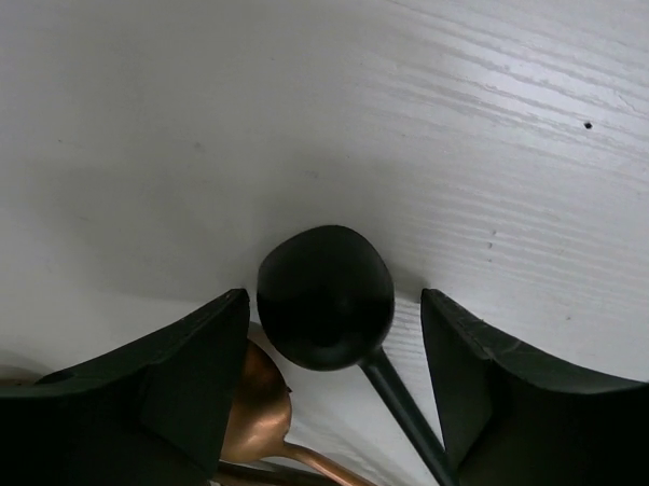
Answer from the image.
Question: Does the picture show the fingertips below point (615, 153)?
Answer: Yes.

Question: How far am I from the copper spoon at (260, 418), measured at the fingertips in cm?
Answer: Close to 5.1 centimetres.

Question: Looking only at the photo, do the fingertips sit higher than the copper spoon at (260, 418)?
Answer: Yes.

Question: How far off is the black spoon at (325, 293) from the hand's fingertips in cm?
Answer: Around 2.3 centimetres, I'd say.

